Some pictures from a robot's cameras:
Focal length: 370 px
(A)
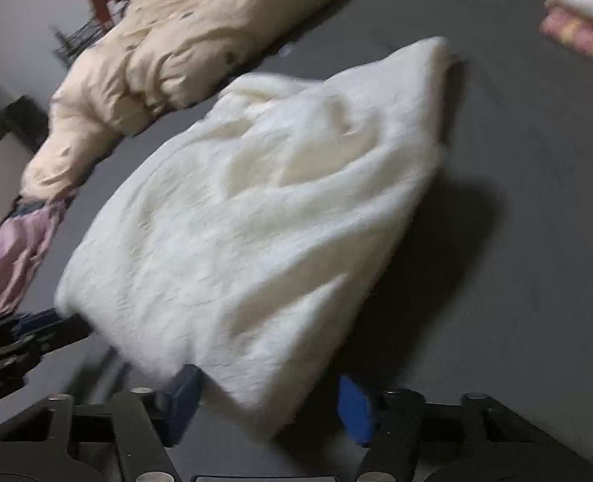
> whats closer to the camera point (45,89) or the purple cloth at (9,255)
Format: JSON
{"result": "purple cloth at (9,255)"}
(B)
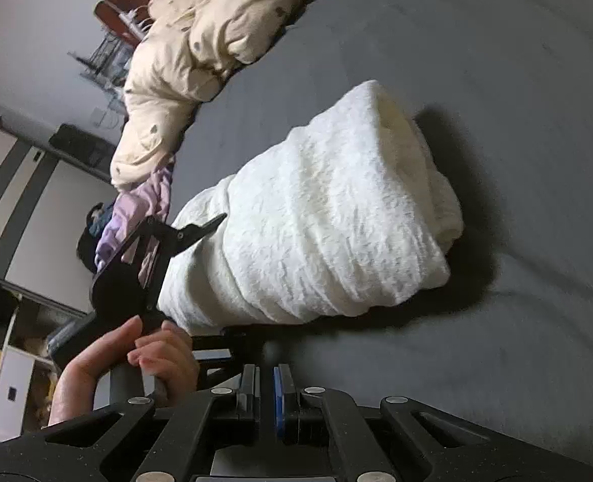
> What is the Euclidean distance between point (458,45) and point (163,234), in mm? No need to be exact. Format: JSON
{"result_mm": 330}
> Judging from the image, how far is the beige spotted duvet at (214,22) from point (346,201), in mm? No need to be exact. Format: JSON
{"result_mm": 669}
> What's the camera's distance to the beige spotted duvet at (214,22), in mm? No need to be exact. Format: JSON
{"result_mm": 689}
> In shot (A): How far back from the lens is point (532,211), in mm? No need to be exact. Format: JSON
{"result_mm": 174}
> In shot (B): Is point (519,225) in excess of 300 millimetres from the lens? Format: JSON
{"result": false}
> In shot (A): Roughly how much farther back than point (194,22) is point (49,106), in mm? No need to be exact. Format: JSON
{"result_mm": 1481}
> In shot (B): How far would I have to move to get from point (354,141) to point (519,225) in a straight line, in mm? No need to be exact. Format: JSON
{"result_mm": 117}
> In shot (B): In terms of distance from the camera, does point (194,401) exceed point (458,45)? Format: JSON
{"result": false}
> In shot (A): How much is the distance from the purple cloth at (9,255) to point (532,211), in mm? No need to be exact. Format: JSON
{"result_mm": 702}
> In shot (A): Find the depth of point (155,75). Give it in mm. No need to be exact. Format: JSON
{"result_mm": 606}
